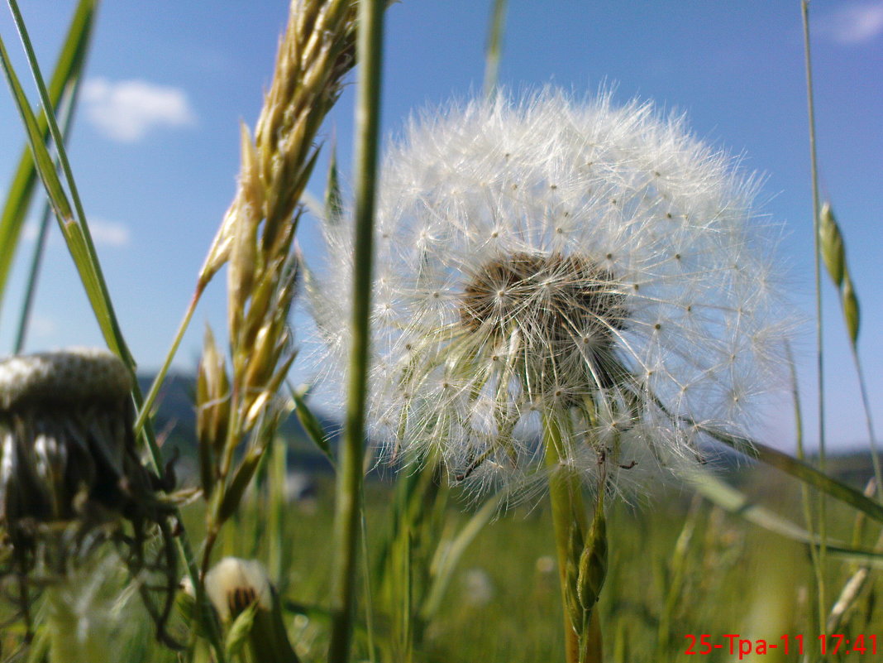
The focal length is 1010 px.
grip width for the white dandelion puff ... 0.051 m
